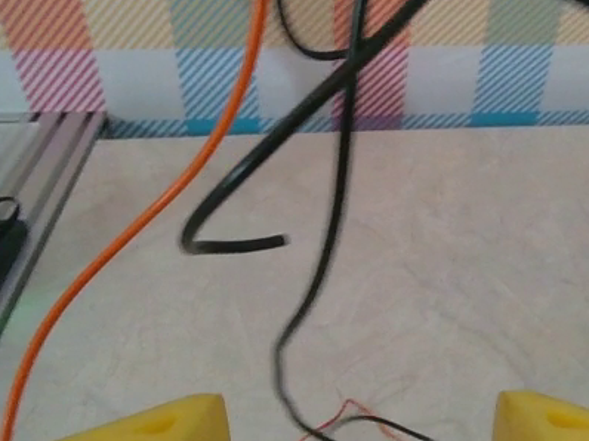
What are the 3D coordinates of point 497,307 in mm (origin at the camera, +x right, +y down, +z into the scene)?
(151, 64, 421)

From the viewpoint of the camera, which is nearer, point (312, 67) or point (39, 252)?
point (39, 252)

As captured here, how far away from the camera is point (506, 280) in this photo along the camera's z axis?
0.444 m

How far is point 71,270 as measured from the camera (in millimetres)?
474

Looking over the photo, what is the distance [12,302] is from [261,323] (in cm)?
18.5

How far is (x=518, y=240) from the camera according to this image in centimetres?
48.2

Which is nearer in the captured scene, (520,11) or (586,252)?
(586,252)

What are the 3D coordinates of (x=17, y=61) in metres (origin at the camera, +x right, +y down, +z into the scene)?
(-0.298, -0.172, 0.652)

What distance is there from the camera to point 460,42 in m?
0.644

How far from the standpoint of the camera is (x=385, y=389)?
36.9 centimetres

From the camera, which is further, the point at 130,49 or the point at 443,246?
the point at 130,49

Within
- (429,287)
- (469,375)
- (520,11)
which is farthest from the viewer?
(520,11)

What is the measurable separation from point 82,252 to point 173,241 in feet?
0.238

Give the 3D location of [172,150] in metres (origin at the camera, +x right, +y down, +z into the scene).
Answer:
(-0.125, -0.073, 0.618)

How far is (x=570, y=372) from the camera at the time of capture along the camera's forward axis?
371 mm

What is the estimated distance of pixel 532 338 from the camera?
0.396 m

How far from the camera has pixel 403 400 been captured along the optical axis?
362 mm

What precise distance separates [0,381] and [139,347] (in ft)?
0.281

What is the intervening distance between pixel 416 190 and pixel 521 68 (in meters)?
0.248

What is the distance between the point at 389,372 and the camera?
38.0 cm

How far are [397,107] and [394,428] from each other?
43.8 cm

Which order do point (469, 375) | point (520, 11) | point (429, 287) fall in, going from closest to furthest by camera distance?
point (469, 375) < point (429, 287) < point (520, 11)

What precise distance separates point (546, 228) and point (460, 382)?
7.64 inches
